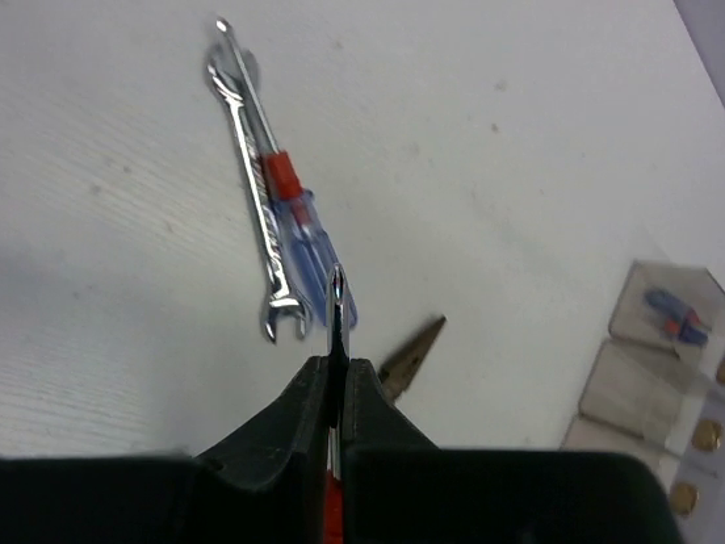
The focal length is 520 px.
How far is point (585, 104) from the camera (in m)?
0.401
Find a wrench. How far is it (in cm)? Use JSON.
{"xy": [285, 301], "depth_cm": 27.7}
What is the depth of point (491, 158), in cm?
35.1
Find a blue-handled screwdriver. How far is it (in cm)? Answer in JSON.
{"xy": [309, 242], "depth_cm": 26.6}
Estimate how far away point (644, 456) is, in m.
0.585
